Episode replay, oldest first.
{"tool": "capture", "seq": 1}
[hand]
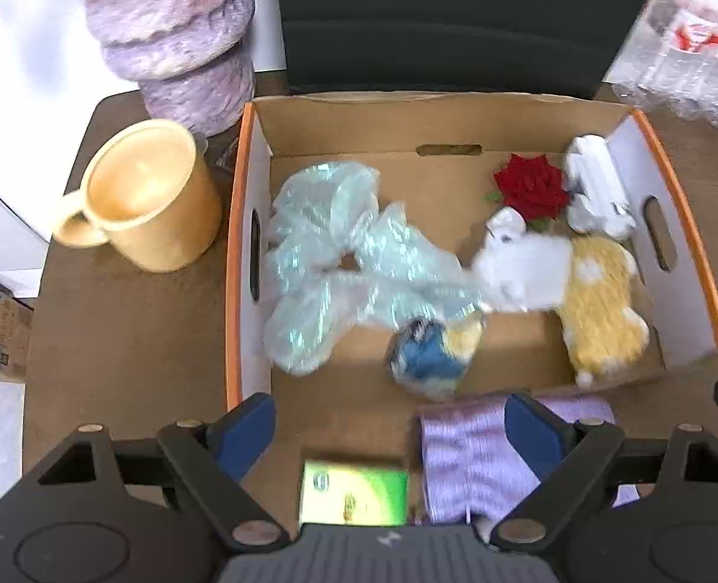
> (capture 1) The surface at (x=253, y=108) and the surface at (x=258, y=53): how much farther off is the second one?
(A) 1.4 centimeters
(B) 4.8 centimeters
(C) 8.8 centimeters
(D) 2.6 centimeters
C
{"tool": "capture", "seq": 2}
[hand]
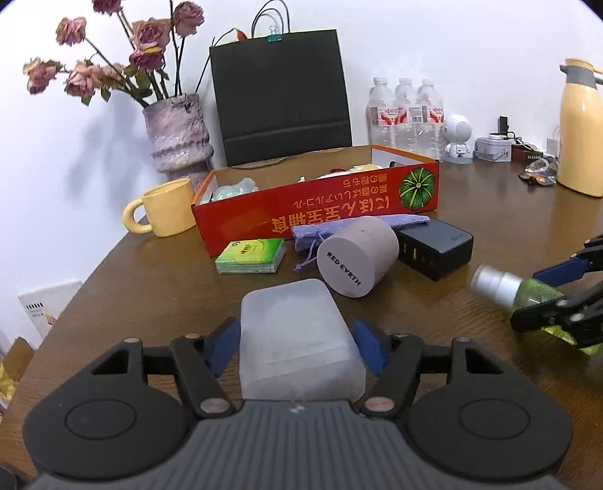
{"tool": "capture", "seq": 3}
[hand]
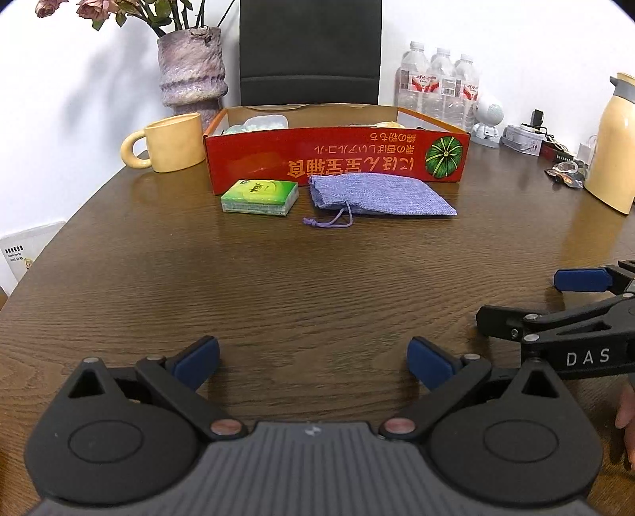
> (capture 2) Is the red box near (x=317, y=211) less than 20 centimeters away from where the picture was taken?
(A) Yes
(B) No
B
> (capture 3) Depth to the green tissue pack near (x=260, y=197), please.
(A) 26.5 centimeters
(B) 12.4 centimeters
A
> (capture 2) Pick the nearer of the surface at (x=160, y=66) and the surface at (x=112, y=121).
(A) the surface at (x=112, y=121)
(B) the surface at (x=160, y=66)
B
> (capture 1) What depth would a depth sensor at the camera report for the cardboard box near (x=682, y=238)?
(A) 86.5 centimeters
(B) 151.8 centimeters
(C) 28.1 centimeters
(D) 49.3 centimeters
C
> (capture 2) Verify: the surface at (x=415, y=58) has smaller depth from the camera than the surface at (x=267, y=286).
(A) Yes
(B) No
B
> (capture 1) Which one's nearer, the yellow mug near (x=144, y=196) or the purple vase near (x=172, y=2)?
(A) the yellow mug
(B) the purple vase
B
